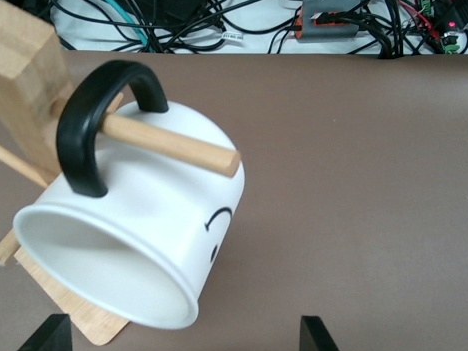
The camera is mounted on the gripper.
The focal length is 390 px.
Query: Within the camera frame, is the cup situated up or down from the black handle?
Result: down
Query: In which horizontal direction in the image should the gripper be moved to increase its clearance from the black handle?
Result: right
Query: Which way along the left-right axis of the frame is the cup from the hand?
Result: left
